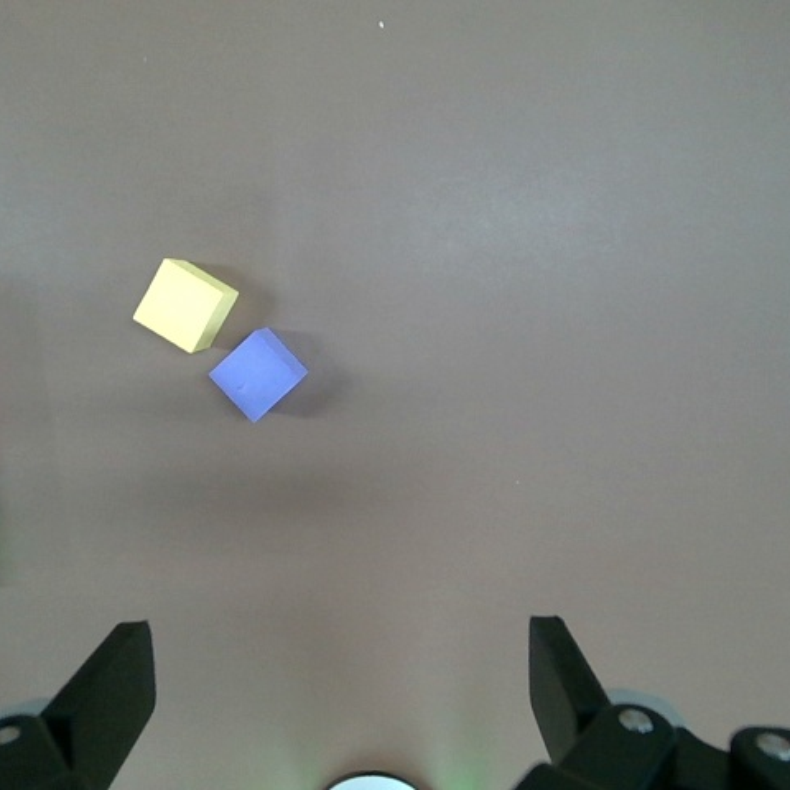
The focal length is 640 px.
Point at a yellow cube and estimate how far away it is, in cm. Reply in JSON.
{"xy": [185, 305], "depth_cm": 56.0}
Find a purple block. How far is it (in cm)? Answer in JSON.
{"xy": [257, 374], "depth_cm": 57.0}
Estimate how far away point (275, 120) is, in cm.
59.0
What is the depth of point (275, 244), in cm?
60.9
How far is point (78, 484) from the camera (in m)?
0.653
